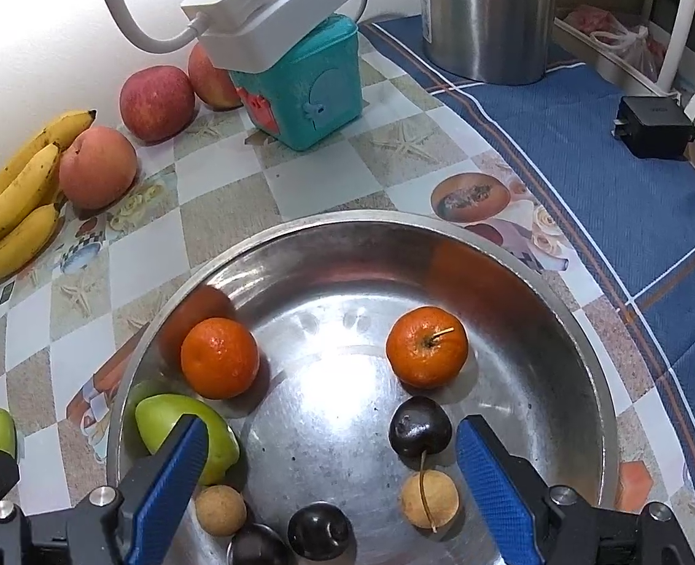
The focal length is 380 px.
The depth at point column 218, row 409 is 18 centimeters.
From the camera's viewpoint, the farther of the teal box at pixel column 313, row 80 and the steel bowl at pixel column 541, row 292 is the teal box.
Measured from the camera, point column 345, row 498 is 15 centimeters away.
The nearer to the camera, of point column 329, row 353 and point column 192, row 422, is point column 192, row 422.
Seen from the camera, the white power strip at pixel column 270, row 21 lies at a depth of 17 centimeters.
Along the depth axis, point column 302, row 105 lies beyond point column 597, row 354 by 6 centimeters.
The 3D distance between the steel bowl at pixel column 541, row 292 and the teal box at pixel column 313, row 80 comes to 19 centimeters.
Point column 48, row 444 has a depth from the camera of 18 centimeters.
